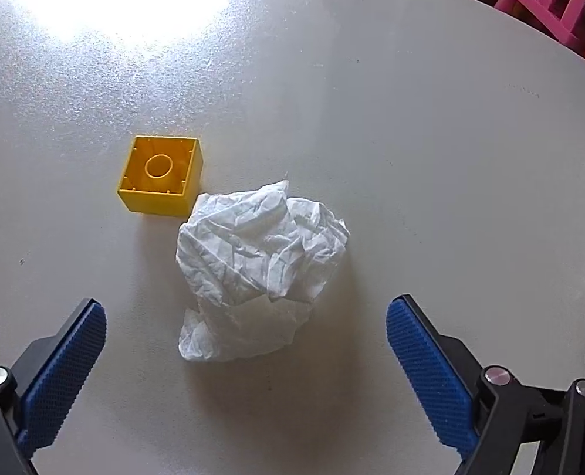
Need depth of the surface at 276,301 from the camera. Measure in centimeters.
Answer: Depth: 12.4 centimeters.
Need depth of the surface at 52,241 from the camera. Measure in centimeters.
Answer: Depth: 15.1 centimeters.
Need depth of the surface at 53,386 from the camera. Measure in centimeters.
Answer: Depth: 6.7 centimeters.
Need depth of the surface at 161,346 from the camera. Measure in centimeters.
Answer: Depth: 13.9 centimeters.
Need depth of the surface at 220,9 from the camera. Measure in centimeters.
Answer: Depth: 23.3 centimeters.
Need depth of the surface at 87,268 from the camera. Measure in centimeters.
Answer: Depth: 14.9 centimeters.
